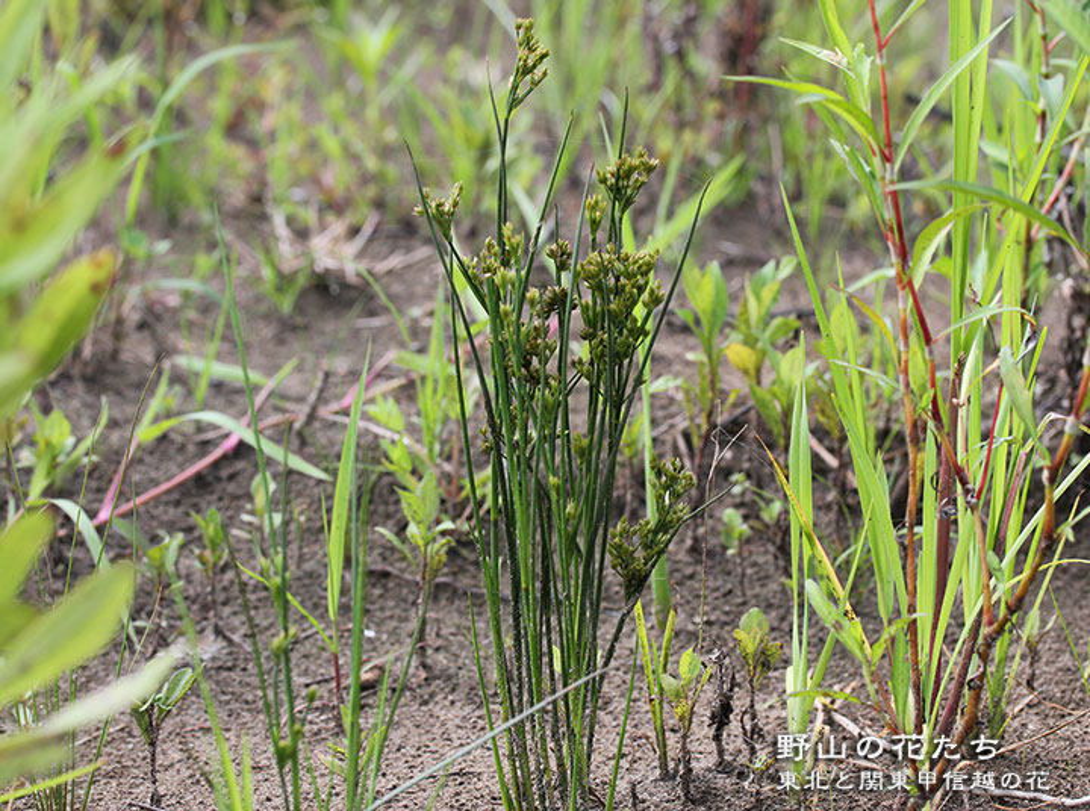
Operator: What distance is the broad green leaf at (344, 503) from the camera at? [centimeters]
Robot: 65.7
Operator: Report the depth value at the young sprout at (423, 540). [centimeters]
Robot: 74.6
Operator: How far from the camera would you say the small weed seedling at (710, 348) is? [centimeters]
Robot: 83.6
